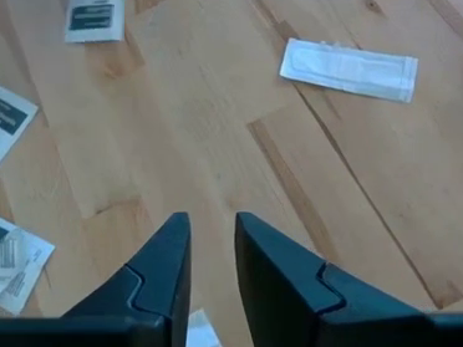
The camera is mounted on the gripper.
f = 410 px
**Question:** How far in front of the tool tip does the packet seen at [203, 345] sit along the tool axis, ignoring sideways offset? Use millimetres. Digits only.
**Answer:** 92

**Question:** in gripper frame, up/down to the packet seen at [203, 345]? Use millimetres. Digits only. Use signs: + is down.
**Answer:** 130

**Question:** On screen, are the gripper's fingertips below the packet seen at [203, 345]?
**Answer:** no

